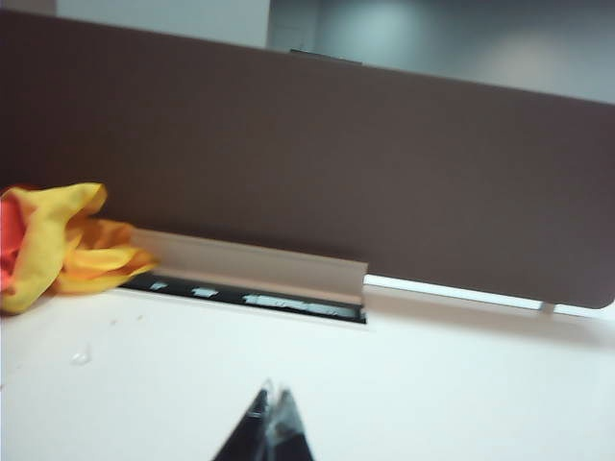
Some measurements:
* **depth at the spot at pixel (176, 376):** 44 cm.
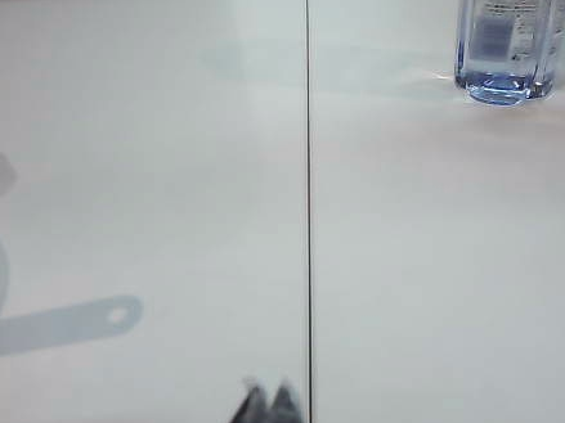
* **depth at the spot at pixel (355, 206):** 30 cm.
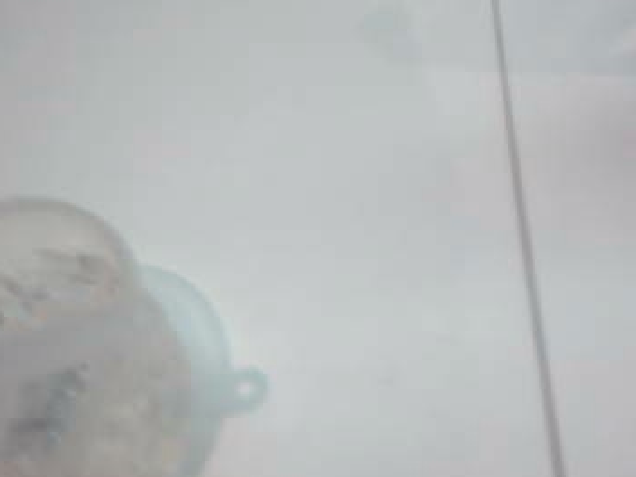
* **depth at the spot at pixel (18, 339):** 34 cm.
